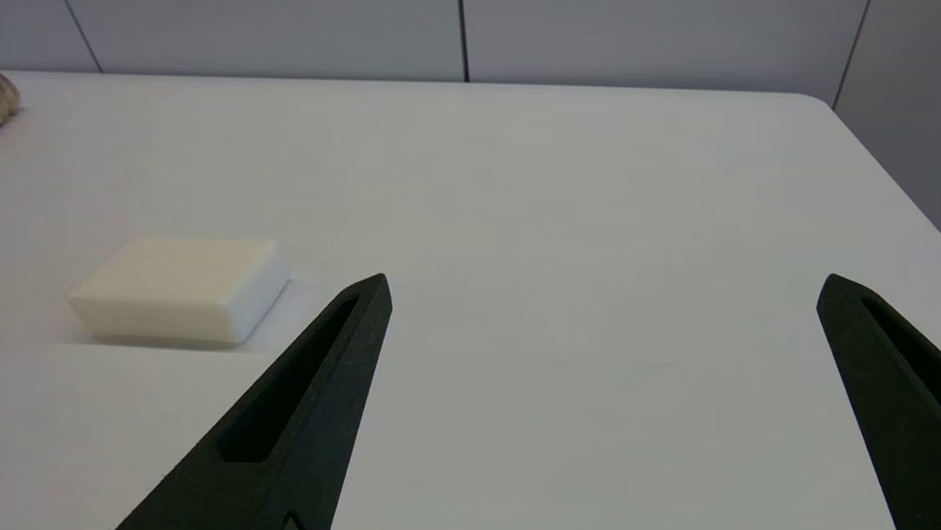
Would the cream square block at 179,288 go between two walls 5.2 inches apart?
Yes.
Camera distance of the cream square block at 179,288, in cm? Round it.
Around 31 centimetres.
